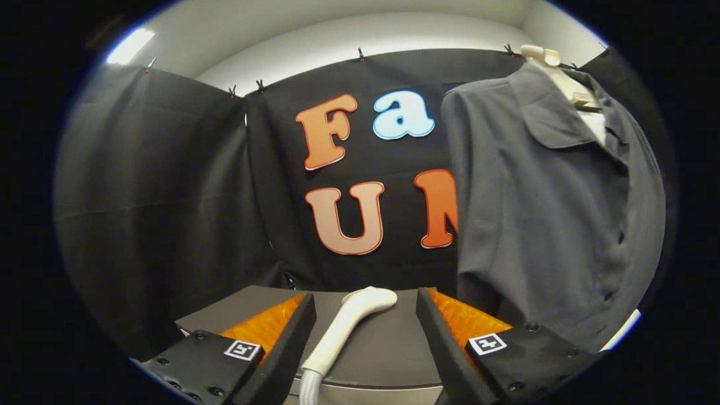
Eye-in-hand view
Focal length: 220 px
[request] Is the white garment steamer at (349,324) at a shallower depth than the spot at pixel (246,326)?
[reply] no
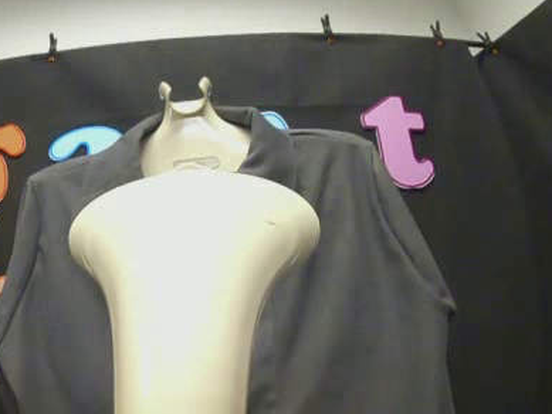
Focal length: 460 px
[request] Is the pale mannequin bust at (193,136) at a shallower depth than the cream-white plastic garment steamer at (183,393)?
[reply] no
